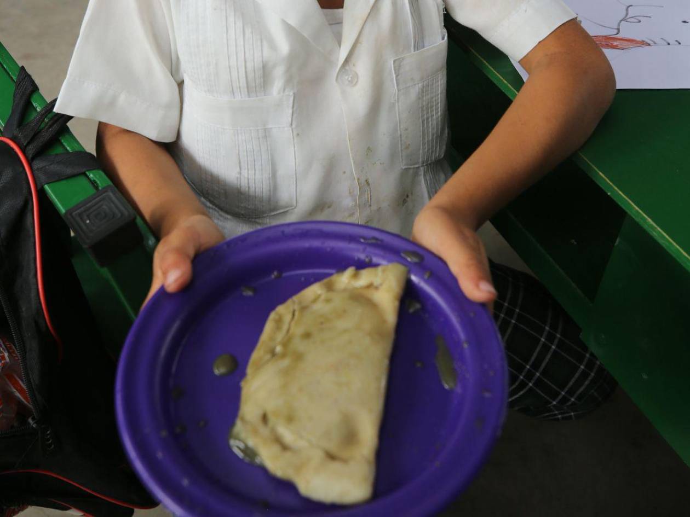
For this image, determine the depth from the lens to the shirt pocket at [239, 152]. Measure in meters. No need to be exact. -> 0.75
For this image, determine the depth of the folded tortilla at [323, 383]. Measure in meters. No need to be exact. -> 0.61
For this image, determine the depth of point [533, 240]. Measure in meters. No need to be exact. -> 0.97
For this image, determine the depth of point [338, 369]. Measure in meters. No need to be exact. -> 0.62
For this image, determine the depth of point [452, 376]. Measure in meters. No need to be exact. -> 0.61
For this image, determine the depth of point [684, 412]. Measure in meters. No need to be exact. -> 0.80
